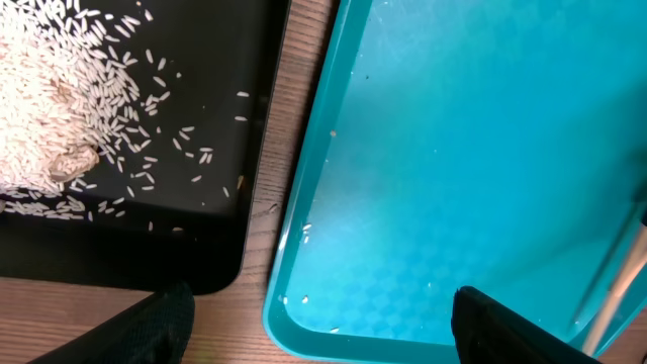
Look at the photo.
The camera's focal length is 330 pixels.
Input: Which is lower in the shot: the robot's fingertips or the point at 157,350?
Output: The point at 157,350.
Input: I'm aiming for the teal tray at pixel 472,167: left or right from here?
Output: Right.
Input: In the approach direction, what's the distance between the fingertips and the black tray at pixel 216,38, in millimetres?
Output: 107mm.
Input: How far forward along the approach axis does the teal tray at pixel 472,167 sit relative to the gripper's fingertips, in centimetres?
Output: 12.2cm.
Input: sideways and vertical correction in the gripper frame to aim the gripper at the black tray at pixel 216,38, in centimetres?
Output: Left by 5.3cm; up by 6.5cm.
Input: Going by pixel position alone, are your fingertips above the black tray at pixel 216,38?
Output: No.
